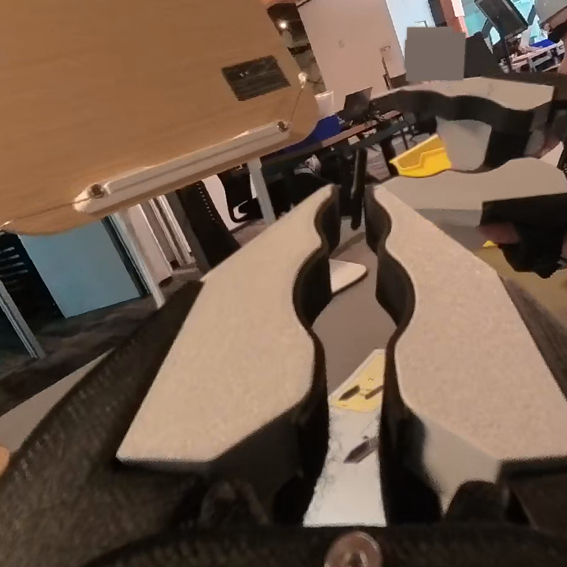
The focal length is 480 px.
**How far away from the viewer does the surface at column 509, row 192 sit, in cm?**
About 20.0 centimeters from the camera.

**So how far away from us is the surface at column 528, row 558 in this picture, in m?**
Maybe 0.050 meters.

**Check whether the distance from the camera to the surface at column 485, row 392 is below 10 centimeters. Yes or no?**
yes

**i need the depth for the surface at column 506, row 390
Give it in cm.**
I'd estimate 7.1 centimeters.

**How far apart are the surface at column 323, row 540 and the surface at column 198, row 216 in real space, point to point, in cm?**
The distance is about 290.7 centimeters.

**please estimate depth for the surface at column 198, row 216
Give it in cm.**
289.1 centimeters, roughly.

